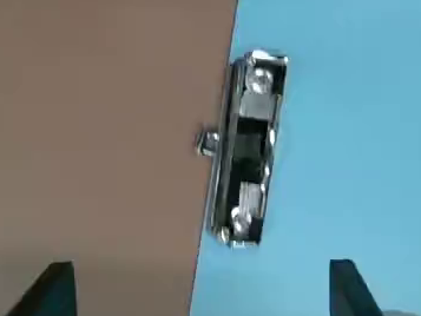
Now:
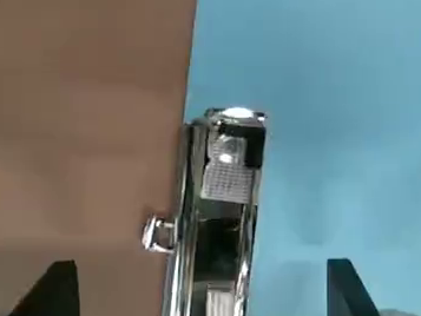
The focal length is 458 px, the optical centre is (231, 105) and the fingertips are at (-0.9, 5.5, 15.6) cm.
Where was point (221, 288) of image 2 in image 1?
[250, 181]
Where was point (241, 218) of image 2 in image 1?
[266, 131]
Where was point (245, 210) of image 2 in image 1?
[270, 125]
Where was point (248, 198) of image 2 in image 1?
[272, 116]
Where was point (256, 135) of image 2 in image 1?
[280, 71]
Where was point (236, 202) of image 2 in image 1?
[263, 119]
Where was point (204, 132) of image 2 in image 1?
[243, 68]
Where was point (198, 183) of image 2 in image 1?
[237, 105]
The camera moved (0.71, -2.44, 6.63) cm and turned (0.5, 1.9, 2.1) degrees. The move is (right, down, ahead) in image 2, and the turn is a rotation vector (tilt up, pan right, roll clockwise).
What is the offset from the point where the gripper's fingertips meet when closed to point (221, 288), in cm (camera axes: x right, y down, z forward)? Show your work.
In image 1: (250, 181)
Lens distortion: small
Without the rotation = (250, 181) rotated by (-0.5, -1.9, -2.1) degrees = (238, 185)
Parallax in y = 185 - 288 = -103 px
Pixels from centre = 185 - 105 = 80 px
Depth = (focal length · move down - pixels from centre · move ahead) / parallax = (458 · (-2.44) - 80 · 6.63) / (-103) = (-1117.52 - 530.4) / (-103) = -1647.92 / (-103) = 16.0 cm
Right of the camera = (x - centre x) · depth / focal length = (221 - 231) · 16.0 / 458 = -0.3 cm
Down from the camera = (y - centre y) · depth / focal length = (288 - 105) · 16.0 / 458 = 6.4 cm
Offset = (right, down, depth) - fingertips = (-0.3, 6.4, 16.0) - (-0.9, 5.5, 15.6) = (0.6, 0.9, 0.4) cm
If I closed now, would that point be between the fingertips? maybe
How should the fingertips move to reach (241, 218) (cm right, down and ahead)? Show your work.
In image 1: (266, 131)
Lens distortion: small
Without the rotation = (266, 131) rotated by (-0.5, -1.9, -2.1) degrees = (252, 134)
Parallax in y = 134 - 218 = -84 px
Pixels from centre = 134 - 105 = 29 px
Depth = (focal length · move down - pixels from centre · move ahead) / parallax = (458 · (-2.44) - 29 · 6.63) / (-84) = (-1117.52 - 192.27) / (-84) = -1309.79 / (-84) = 15.6 cm
Right of the camera = (x - centre x) · depth / focal length = (241 - 231) · 15.6 / 458 = 0.3 cm
Down from the camera = (y - centre y) · depth / focal length = (218 - 105) · 15.6 / 458 = 3.8 cm
Offset = (right, down, depth) - fingertips = (0.3, 3.8, 15.6) - (-0.9, 5.5, 15.6) = (1.2, -1.7, 0.0) cm
If I closed now, would that point be between the fingertips? maybe
